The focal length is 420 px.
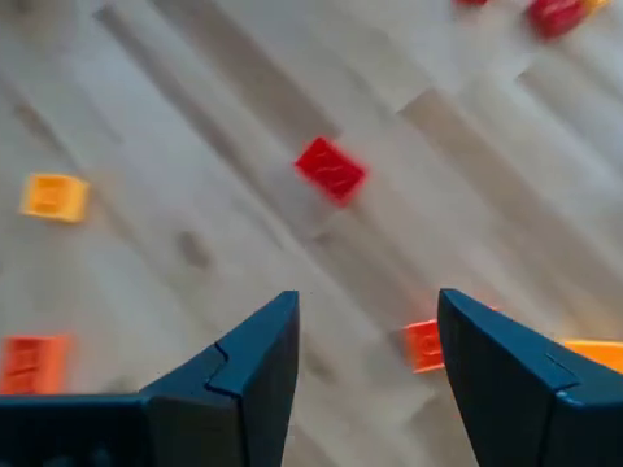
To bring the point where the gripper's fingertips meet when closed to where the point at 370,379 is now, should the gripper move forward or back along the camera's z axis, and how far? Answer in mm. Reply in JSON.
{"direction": "forward", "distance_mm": 194}

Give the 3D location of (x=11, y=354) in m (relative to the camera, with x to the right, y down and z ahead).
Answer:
(-0.210, 0.085, 0.302)

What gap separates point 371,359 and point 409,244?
0.090m

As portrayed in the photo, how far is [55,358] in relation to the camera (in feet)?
1.013

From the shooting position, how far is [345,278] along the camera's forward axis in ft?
1.036

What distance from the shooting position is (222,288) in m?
0.318

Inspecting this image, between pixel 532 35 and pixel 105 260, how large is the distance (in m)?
0.388

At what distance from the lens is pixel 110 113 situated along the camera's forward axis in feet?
1.133

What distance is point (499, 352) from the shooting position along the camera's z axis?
0.236 feet

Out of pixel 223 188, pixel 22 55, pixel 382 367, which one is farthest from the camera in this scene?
pixel 22 55

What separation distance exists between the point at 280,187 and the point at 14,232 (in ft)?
0.679

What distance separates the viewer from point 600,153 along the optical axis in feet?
1.060

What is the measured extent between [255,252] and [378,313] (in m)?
0.103

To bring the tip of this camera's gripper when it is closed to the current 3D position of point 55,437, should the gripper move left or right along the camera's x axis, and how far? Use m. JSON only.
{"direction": "left", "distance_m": 0.038}

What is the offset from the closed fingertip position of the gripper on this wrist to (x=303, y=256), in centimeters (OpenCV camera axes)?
(-2.2, -0.2, 21.1)

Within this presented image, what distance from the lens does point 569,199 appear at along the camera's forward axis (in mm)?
318

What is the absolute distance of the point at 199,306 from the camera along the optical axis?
31.7 centimetres

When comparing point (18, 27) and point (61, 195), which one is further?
point (18, 27)

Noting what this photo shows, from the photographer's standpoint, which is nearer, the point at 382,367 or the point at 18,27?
the point at 382,367

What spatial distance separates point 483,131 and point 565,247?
0.359 ft

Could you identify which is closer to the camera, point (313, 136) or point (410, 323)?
point (410, 323)

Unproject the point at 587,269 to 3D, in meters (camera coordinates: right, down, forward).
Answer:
(0.210, 0.027, 0.309)

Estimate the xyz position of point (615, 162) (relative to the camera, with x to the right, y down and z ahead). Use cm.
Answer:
(24.2, -5.6, 32.1)

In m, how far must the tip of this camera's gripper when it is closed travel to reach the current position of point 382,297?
0.209

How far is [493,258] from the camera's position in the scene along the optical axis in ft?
1.028

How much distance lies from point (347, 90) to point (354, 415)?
9.84 inches

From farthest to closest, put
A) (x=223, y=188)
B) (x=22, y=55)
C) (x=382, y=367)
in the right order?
1. (x=22, y=55)
2. (x=223, y=188)
3. (x=382, y=367)
